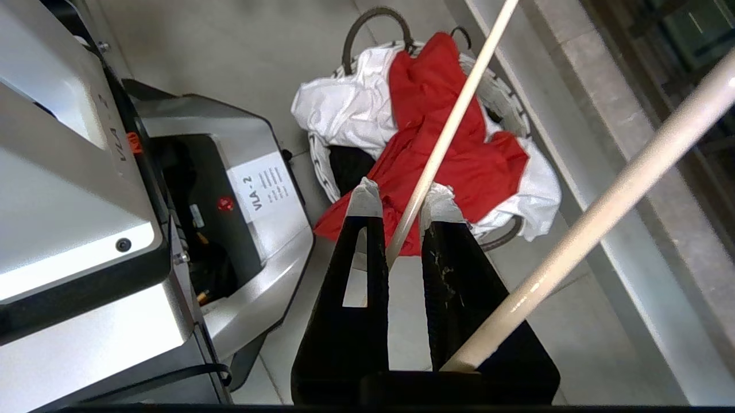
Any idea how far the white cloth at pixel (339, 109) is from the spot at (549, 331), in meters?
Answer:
About 0.757 meters
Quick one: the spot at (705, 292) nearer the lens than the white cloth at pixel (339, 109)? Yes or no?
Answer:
No
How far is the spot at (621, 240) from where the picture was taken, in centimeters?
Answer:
About 84.2 centimeters
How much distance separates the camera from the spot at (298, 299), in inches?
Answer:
About 33.9 inches
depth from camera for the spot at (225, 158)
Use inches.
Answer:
About 26.2 inches
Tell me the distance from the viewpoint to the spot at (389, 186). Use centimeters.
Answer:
About 53.4 centimeters
